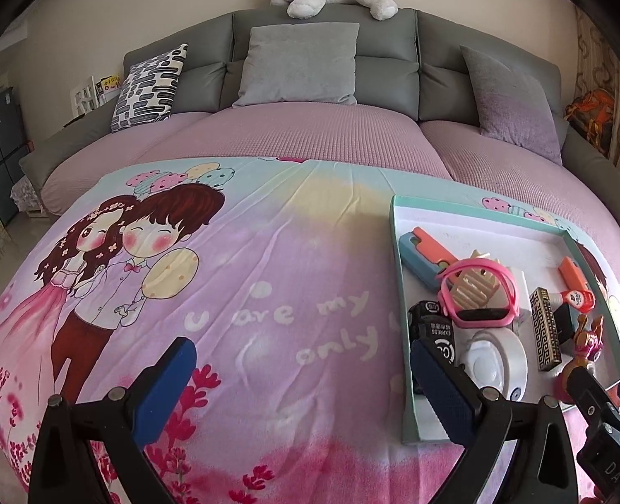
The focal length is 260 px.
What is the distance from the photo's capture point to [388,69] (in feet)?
2.37

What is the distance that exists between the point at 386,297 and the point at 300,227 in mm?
115

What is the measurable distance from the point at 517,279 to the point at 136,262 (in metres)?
0.37

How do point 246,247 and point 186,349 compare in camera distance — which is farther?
point 246,247

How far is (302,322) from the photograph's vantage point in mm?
189

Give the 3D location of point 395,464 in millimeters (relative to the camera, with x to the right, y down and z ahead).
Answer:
(54, 126, 107)

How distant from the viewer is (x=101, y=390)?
130 millimetres

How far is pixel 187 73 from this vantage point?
83.1 centimetres

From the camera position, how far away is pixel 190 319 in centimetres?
18.7

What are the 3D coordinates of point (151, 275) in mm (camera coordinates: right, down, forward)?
(-162, 22, 223)

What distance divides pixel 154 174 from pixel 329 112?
1.513 feet

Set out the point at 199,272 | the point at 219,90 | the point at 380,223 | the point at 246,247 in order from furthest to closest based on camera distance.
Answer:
the point at 219,90, the point at 380,223, the point at 246,247, the point at 199,272

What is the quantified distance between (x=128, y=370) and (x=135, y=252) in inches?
5.76

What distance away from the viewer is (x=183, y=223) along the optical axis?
0.27 meters

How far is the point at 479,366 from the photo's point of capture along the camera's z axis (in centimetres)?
13.8

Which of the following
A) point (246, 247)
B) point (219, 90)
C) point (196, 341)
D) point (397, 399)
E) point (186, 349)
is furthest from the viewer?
point (219, 90)

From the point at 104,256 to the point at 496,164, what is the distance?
72.7 cm

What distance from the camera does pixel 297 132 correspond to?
1.607 ft

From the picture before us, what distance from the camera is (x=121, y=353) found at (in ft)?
0.52

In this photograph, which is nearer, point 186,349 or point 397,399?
point 186,349

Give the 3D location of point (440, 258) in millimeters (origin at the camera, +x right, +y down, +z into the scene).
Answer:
(114, 4, 201)

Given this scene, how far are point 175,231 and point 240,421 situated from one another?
21.6 cm

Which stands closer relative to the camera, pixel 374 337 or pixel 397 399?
pixel 397 399
